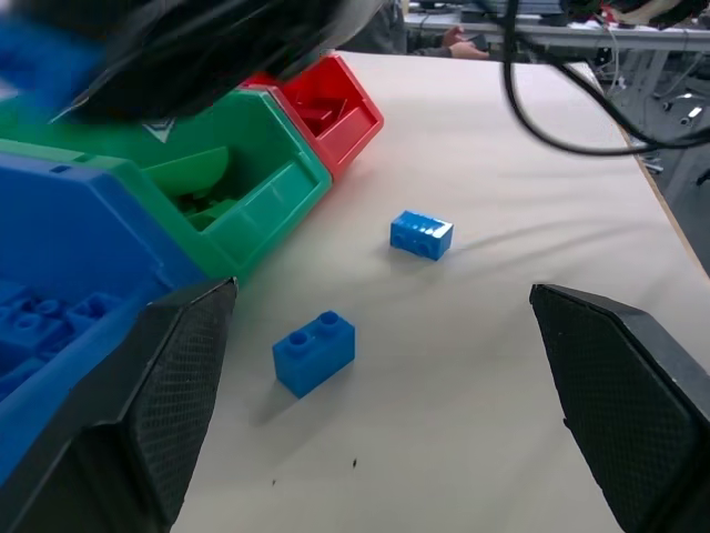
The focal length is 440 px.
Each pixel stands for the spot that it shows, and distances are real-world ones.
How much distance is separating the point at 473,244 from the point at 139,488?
22.9cm

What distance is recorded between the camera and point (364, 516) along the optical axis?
0.13 meters

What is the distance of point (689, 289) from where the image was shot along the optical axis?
0.23 meters

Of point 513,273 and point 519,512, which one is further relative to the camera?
point 513,273

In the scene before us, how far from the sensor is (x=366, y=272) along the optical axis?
238 millimetres

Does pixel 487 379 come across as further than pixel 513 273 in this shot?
No

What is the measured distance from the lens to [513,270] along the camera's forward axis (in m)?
0.24

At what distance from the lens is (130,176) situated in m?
0.16

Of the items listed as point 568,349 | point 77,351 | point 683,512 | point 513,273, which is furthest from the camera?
point 513,273

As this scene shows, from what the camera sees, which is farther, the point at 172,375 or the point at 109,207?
the point at 109,207

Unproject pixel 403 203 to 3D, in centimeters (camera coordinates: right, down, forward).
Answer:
(3.4, -4.4, 29.9)

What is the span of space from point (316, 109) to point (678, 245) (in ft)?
0.82

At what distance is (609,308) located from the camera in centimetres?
7.8

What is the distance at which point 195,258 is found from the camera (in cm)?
16.5

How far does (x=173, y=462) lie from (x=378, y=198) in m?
0.26

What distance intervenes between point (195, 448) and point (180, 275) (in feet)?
0.30

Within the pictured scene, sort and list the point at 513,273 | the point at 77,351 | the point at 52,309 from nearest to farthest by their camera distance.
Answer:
the point at 77,351
the point at 52,309
the point at 513,273

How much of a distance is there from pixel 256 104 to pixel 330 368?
15.4 centimetres

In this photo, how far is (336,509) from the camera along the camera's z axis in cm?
13.3

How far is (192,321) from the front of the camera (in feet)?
0.25

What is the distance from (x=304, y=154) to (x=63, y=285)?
5.39 inches

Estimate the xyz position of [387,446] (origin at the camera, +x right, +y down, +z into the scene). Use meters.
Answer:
(0.012, 0.063, 0.153)

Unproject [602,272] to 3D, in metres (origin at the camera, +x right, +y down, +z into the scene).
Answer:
(0.136, 0.003, 0.237)
